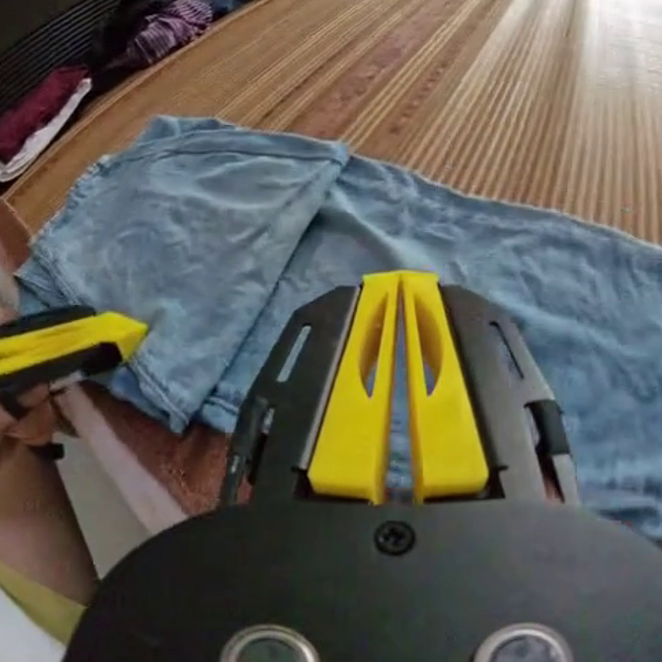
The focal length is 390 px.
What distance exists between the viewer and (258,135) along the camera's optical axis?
327mm

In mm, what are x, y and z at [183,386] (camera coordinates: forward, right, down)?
(243, -93, 37)

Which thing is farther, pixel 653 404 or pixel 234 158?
pixel 234 158

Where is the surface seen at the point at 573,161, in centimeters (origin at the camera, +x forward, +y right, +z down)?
(25.7, 19.9, -13.3)

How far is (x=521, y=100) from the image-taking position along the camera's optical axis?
1.026 feet

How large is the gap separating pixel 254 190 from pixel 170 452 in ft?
0.67

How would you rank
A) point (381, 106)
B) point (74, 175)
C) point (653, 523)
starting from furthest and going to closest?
point (74, 175) > point (381, 106) > point (653, 523)

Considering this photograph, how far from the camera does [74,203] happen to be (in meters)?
0.40

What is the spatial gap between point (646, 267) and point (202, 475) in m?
0.31

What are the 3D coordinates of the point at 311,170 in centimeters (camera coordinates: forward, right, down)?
(29.8, -1.9, -12.7)

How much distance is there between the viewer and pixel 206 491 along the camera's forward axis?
0.23 meters

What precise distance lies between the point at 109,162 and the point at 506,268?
46.3cm

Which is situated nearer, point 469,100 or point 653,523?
point 653,523

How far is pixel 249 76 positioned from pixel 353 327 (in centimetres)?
57.5

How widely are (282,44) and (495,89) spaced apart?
0.41 metres

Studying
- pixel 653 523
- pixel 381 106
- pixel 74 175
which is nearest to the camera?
pixel 653 523

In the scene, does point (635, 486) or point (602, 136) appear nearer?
point (635, 486)

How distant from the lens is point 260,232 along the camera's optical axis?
0.28 meters

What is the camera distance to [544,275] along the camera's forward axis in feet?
0.73

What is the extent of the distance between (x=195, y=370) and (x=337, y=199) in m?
0.17

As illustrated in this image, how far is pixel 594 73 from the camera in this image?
0.985ft

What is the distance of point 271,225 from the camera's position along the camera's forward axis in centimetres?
28.5

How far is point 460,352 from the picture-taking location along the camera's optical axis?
0.282 feet
